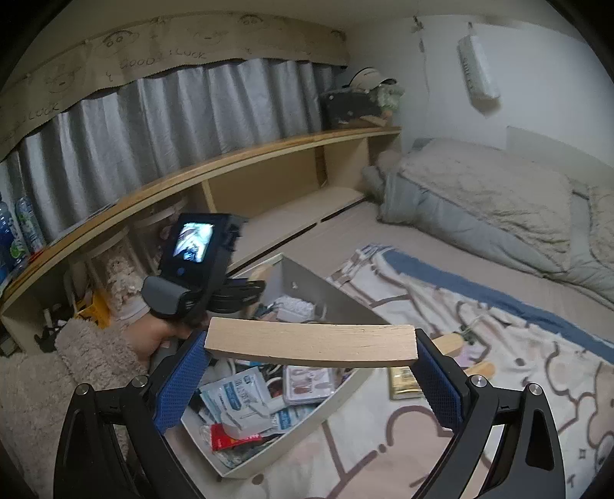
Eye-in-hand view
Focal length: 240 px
Query: Let me know the depth of the yellow packet at (403,380). In inches, please. Just the number.
Result: 12.8
Query: Pixel (259,164) or the longer wooden block at (311,344): which one is nearer the camera?
Result: longer wooden block at (311,344)
Query: Check: pixel (392,132) nearer than 20 inches to camera? Answer yes or no.
Result: no
Query: Estimate the camera's range to pixel (360,211). In inches, please. Just the number.
Result: 35.7
